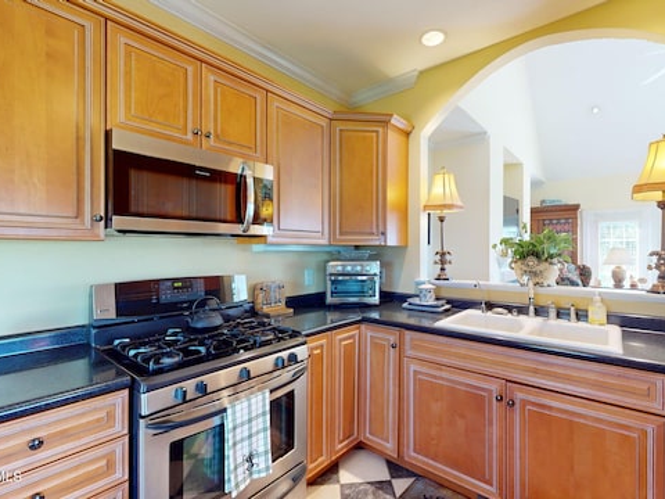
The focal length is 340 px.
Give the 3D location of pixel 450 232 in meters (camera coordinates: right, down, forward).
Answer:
(1.50, -0.21, 4.16)

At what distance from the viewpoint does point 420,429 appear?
73.9 inches

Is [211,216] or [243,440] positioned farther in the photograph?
[211,216]

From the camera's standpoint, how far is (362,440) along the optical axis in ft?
6.91

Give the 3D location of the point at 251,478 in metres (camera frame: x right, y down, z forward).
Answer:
(-0.33, 0.95, 1.45)

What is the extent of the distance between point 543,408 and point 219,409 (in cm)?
136

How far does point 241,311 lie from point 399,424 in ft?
3.79

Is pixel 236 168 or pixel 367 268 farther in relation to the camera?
pixel 367 268

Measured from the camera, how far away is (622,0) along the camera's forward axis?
170 centimetres

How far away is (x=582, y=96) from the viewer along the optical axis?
5.03 metres

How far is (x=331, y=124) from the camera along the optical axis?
94.9 inches

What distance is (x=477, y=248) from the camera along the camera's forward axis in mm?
3932

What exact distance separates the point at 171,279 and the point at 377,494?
1.59 metres

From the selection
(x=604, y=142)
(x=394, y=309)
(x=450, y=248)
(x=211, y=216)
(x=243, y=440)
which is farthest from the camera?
(x=604, y=142)

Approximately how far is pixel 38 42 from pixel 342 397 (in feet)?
6.82

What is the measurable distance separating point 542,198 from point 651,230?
185cm

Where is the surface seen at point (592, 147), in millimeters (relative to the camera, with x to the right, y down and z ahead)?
(4560, -1777, 5615)

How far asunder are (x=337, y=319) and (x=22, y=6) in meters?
1.85

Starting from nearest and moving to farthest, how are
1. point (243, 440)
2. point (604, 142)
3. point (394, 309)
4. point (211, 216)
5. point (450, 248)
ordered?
point (243, 440), point (211, 216), point (394, 309), point (450, 248), point (604, 142)

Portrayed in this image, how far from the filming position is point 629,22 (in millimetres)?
1689

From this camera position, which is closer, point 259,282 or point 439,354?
point 439,354

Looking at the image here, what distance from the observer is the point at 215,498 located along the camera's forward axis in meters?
1.37

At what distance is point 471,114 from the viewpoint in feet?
11.0
